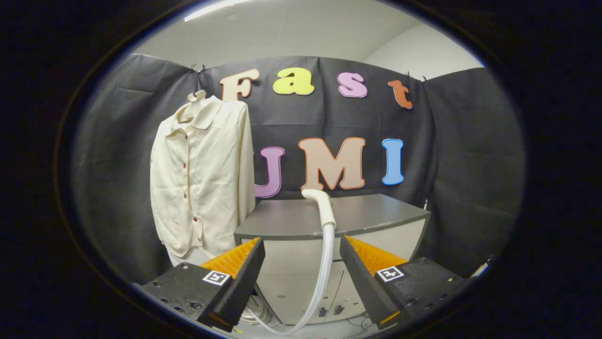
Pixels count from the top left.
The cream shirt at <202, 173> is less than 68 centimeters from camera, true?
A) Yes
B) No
A) Yes
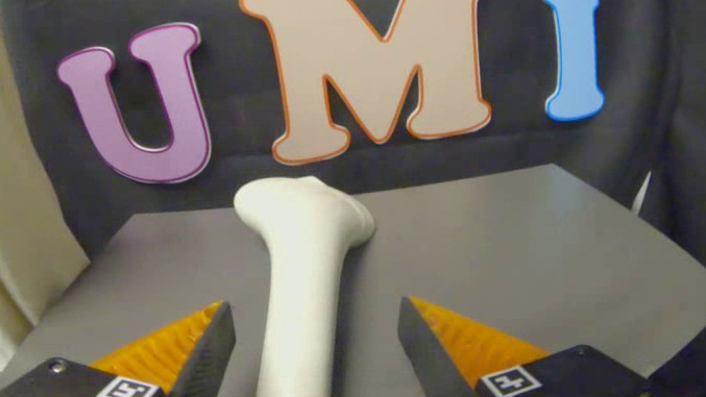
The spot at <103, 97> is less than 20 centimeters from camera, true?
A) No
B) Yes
A) No
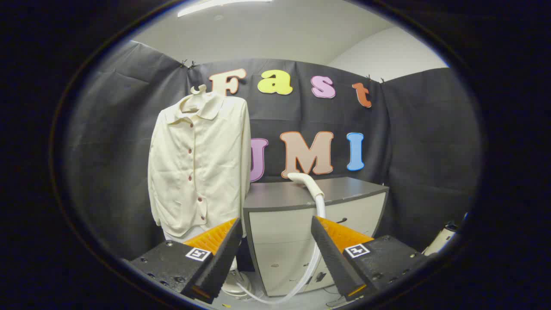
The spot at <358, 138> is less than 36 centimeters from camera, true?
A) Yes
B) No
B) No
